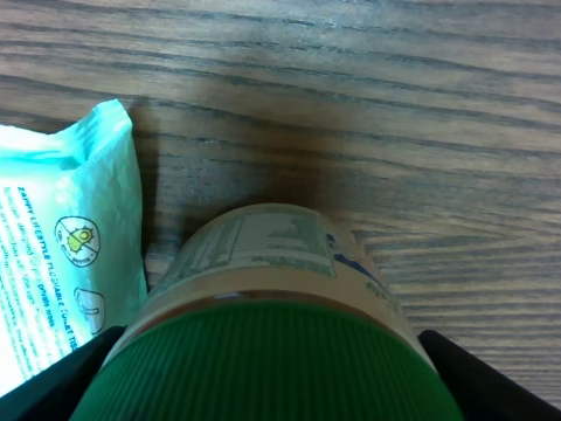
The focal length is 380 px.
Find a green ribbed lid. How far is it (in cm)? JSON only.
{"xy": [244, 360], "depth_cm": 5.5}
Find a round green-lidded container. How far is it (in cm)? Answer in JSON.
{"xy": [264, 338], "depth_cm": 5.9}
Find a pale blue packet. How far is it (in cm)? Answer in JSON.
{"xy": [26, 273], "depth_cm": 9.7}
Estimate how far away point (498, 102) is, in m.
0.11
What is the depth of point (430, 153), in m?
0.11
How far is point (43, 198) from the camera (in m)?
0.09
